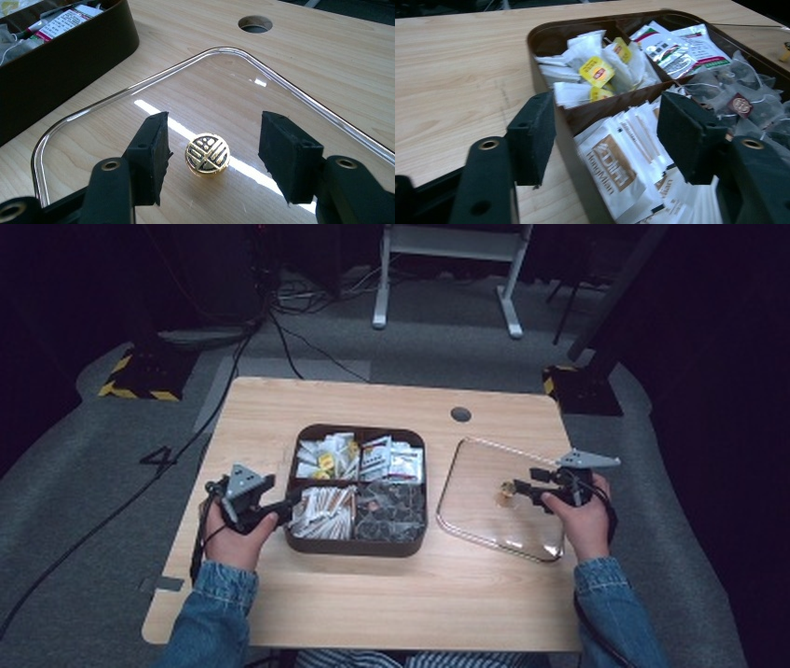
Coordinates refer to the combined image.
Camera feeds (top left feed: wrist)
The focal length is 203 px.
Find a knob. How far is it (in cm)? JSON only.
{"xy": [208, 153], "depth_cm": 14.6}
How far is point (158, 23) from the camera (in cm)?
31.7
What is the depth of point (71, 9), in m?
0.245
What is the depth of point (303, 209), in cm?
14.7
